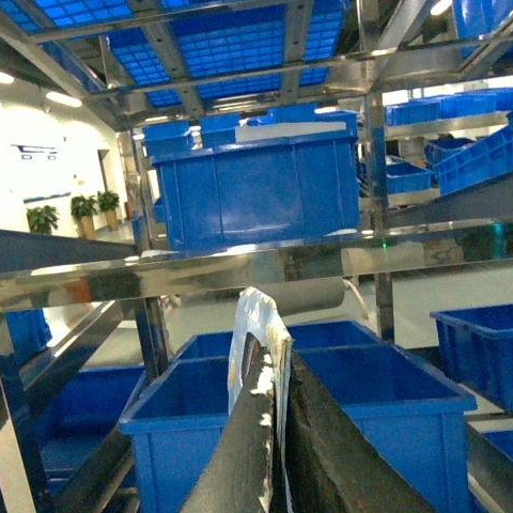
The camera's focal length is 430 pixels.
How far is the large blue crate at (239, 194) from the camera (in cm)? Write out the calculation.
True size ≈ 32.2 cm
Edge pixels: (165, 204), (354, 180)
Apparent size = √((354 - 165)² + (204 - 180)²) = 191 px
Distance from the camera = focal length × true size / apparent size = 430 × 32.2 / 191 = 72.5 cm
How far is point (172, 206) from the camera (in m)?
0.745
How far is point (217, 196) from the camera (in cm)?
73.2
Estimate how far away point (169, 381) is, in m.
0.818
